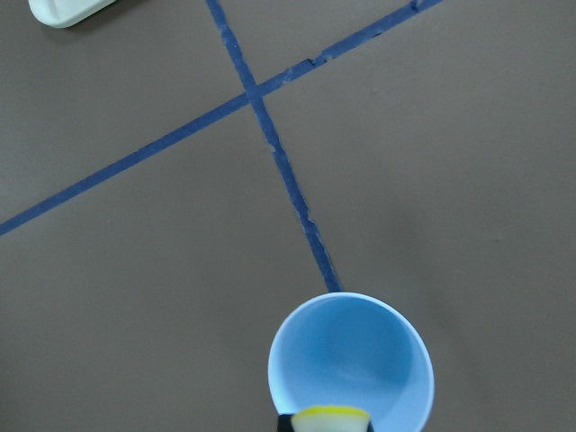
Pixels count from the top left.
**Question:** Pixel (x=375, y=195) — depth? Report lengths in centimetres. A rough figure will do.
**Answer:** 28

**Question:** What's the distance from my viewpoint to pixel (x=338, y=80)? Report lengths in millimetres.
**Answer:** 296

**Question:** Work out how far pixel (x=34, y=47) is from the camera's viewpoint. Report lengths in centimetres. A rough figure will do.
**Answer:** 37

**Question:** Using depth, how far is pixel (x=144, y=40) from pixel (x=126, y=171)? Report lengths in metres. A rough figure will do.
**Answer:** 0.11

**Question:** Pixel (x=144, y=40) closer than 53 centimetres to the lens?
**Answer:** Yes

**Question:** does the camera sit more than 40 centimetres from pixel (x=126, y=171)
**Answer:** No

